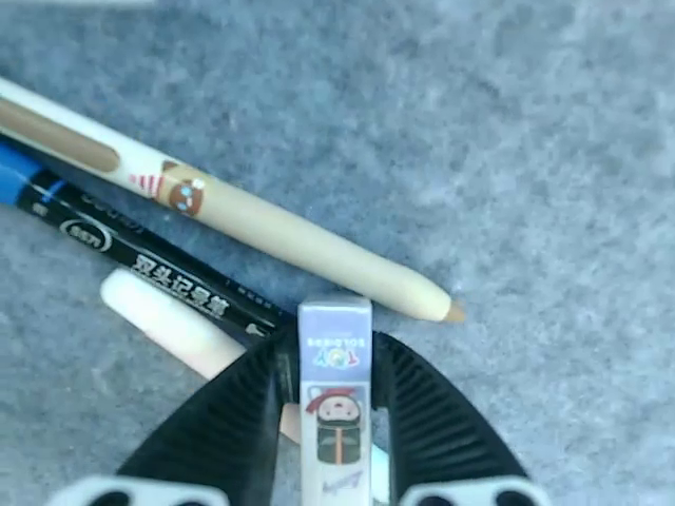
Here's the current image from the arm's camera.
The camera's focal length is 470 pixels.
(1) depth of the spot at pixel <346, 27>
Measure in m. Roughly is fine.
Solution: Roughly 0.10 meters.
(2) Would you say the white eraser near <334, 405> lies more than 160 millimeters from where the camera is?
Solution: No.
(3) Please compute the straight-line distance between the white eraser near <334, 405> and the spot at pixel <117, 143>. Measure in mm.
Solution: My estimate is 79 millimeters.
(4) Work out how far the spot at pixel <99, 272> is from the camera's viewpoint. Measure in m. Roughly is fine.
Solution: It's roughly 0.13 meters from the lens.
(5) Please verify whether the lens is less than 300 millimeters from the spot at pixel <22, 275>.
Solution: Yes.
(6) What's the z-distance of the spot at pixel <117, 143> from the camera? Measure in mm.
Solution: 110 millimeters or so.
